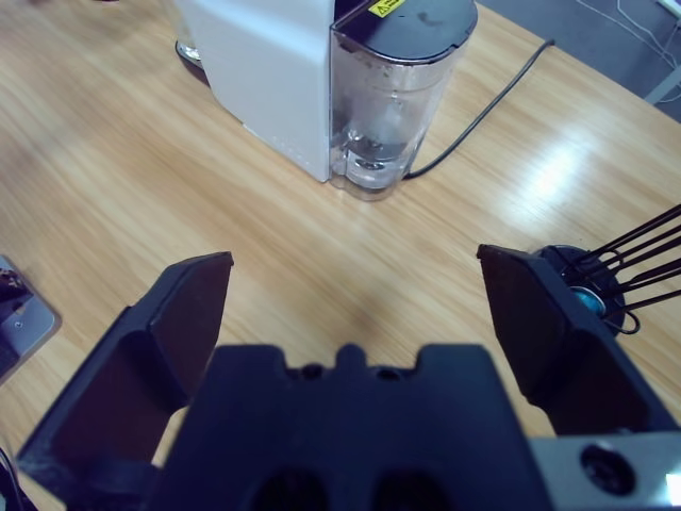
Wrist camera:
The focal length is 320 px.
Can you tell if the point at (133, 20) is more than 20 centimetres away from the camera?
yes
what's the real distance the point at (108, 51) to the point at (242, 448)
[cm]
56.3
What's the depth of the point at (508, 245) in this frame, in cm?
34.8
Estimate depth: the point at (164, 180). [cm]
34.3
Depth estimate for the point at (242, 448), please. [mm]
44
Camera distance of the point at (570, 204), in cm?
37.2
